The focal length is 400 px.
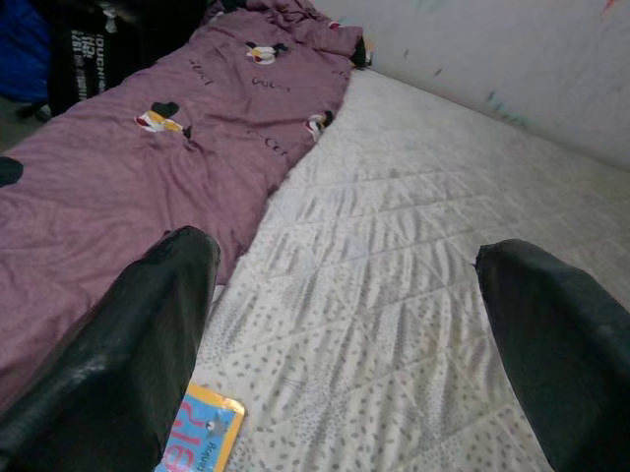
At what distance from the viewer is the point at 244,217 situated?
0.61 m

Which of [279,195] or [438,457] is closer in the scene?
[438,457]

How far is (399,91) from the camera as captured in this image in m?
1.21

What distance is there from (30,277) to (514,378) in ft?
1.56

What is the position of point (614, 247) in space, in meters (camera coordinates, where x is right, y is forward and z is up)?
(0.681, 0.915, -0.033)

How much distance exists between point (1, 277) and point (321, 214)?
44.8 cm

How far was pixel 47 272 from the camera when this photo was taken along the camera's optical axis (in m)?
0.44

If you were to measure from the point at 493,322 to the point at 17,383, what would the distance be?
16.64 inches

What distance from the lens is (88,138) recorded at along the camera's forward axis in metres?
0.66

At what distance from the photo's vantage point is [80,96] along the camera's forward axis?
1.17m

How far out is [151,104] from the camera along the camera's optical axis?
0.77 metres

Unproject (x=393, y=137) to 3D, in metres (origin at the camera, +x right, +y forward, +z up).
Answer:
(0.189, 0.988, 0.236)

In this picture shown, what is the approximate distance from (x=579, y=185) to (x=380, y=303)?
0.84 meters

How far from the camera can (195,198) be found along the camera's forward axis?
2.002 feet

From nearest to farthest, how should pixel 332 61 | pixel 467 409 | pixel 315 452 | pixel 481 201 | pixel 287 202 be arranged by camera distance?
pixel 315 452, pixel 467 409, pixel 287 202, pixel 481 201, pixel 332 61

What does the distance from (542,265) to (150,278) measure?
0.243 feet

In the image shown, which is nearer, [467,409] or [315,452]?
[315,452]

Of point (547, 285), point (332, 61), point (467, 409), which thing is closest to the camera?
point (547, 285)

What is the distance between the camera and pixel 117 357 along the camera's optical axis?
2.20 inches

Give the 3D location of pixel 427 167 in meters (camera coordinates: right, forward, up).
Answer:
(0.257, 0.927, 0.151)

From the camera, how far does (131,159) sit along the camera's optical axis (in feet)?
2.13

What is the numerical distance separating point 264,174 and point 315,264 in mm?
193

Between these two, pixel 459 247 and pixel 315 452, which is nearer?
pixel 315 452
